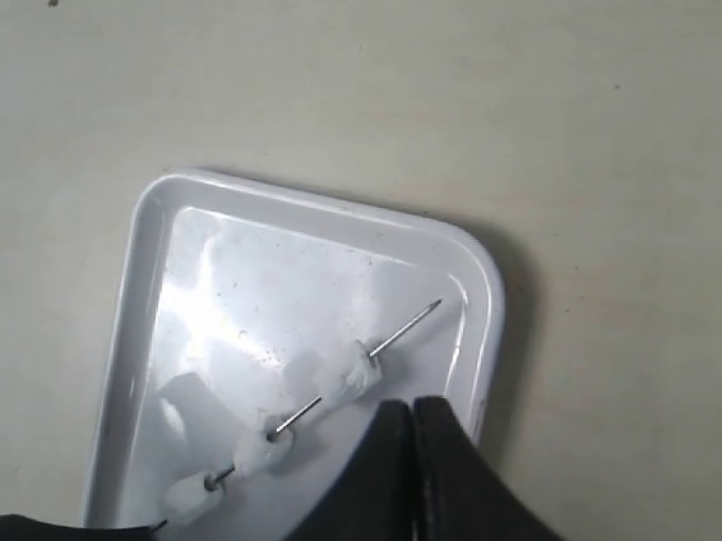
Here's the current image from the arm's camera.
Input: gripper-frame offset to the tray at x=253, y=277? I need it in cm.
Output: 7.0 cm left, then 2.7 cm down, then 17.1 cm forward
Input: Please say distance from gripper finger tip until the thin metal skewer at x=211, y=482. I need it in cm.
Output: 21.1 cm
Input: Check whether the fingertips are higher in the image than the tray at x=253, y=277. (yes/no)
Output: no
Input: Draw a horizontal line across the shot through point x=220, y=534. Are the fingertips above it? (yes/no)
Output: yes
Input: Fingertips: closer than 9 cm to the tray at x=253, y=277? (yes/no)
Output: no
